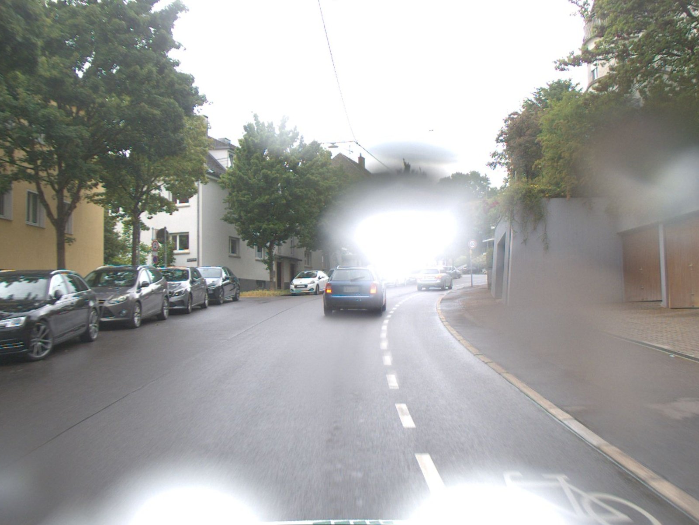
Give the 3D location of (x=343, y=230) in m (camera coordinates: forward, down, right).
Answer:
(56.16, -2.43, -0.52)

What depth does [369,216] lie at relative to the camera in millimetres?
60251

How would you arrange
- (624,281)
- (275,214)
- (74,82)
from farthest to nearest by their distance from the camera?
(275,214) > (624,281) > (74,82)

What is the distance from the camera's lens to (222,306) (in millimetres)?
25379

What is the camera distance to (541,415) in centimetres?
714

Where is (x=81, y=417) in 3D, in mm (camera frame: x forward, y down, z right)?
(6757, 1426, -2583)

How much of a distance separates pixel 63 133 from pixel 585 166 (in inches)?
614

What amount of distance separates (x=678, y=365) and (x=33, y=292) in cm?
1153

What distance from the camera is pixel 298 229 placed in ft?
153

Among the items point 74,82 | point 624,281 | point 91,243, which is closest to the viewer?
point 74,82

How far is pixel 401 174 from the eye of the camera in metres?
75.4

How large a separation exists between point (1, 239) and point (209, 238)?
72.8ft

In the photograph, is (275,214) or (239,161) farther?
(275,214)

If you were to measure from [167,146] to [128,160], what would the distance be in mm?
4647

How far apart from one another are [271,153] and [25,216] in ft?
76.6

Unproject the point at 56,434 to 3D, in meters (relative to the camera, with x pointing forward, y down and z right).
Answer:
(6.06, 1.42, -2.54)

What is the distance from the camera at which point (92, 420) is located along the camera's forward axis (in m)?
6.66

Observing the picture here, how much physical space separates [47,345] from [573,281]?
17.1 meters

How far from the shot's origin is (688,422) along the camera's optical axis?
6.61 metres

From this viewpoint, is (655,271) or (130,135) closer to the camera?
(130,135)

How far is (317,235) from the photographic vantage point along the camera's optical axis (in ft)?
169

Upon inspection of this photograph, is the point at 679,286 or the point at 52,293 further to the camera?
the point at 679,286

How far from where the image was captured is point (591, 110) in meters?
25.3
